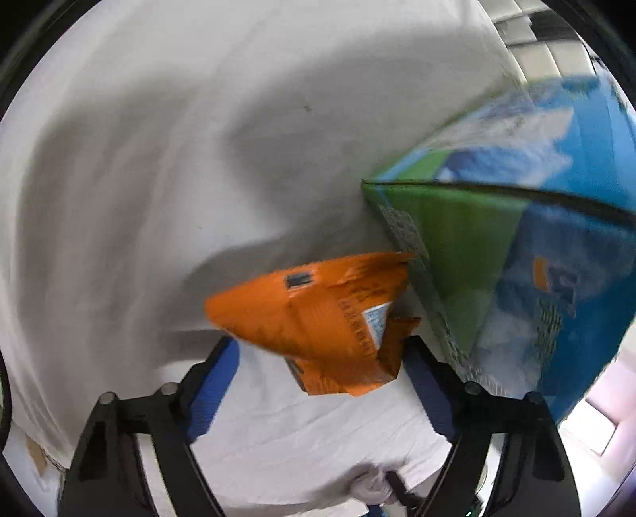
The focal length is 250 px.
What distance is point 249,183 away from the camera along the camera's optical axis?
0.126 meters

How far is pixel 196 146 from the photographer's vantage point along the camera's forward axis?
4.33 inches

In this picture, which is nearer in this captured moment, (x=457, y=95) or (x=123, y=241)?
(x=123, y=241)

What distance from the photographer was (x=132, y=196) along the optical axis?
0.341 feet

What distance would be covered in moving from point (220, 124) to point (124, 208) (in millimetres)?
73

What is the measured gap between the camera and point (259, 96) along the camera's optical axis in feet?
0.366

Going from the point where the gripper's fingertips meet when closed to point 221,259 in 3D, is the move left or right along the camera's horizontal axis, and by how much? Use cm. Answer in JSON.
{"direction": "left", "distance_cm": 5.6}

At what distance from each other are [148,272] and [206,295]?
0.040m

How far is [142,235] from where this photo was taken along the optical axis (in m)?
0.113

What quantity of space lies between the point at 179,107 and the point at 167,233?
0.244 ft

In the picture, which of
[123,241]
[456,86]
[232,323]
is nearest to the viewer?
[232,323]

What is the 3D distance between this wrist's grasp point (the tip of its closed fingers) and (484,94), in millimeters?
268

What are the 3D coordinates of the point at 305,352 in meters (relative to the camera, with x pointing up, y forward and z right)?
(-0.030, 0.087, -0.006)

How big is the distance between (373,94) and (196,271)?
0.159 metres

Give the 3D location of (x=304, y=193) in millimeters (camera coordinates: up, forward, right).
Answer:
(44, 135, -9)

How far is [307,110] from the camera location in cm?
12.2

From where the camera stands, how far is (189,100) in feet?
0.324

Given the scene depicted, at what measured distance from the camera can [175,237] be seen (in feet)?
0.395

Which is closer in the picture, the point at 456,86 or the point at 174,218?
the point at 174,218

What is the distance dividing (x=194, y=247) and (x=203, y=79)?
0.102m

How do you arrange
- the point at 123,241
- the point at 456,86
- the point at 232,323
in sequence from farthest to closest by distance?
1. the point at 456,86
2. the point at 123,241
3. the point at 232,323

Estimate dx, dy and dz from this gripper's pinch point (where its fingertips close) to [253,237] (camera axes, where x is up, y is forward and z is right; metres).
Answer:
(0.053, 0.002, -0.038)

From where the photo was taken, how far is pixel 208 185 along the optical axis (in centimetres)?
11.9

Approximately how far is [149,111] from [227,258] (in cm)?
10.4

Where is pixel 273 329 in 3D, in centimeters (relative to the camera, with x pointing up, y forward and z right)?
(-2.1, 8.6, -1.7)
